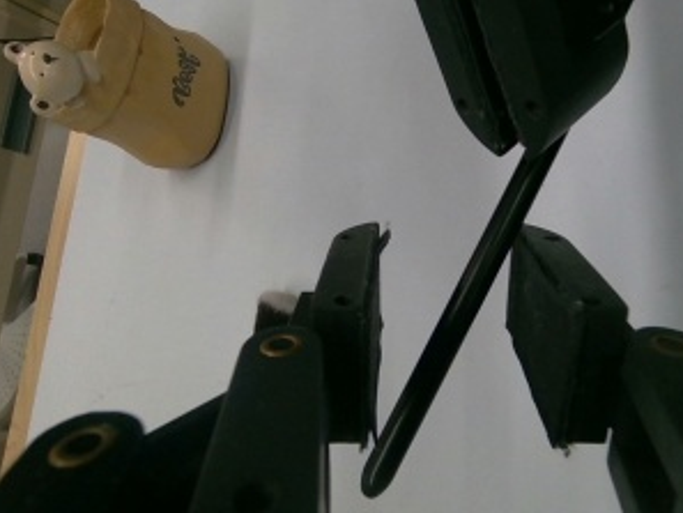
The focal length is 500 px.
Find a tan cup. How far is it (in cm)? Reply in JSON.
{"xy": [150, 106], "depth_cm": 26.7}
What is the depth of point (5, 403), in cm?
162.8
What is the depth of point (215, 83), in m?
0.29
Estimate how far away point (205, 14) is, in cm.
34.5
